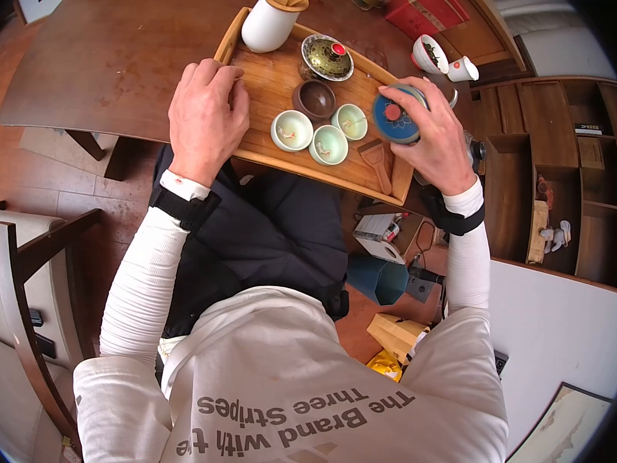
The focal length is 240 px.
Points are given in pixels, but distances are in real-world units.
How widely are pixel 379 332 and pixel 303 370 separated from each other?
1.202 meters

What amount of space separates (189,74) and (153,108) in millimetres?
91

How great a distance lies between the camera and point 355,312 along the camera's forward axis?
135.2cm

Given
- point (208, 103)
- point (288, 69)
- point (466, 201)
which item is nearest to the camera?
point (208, 103)

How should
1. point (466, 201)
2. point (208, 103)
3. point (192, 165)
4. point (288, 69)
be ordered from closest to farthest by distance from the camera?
point (208, 103)
point (192, 165)
point (466, 201)
point (288, 69)

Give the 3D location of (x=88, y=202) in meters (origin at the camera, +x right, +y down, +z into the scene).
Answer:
(-0.890, -0.125, 0.651)

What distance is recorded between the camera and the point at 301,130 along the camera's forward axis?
0.317 m

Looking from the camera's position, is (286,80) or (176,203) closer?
(176,203)

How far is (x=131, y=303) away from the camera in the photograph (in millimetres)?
190

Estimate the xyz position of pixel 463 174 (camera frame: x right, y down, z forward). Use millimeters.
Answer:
(185, -67, 231)

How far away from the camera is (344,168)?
1.205 ft

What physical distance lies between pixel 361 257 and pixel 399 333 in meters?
0.560

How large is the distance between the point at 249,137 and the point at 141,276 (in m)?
0.227

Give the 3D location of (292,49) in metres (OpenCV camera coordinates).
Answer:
(-0.020, -0.297, 0.303)

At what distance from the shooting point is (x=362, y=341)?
1357 mm

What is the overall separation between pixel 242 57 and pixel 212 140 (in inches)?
7.12

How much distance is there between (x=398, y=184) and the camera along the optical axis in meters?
0.404

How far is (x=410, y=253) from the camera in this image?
4.852 feet

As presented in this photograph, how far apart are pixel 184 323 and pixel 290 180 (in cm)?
40.2

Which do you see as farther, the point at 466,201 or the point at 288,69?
the point at 288,69

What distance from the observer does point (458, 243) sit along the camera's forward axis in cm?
28.2

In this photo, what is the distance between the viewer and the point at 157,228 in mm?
200
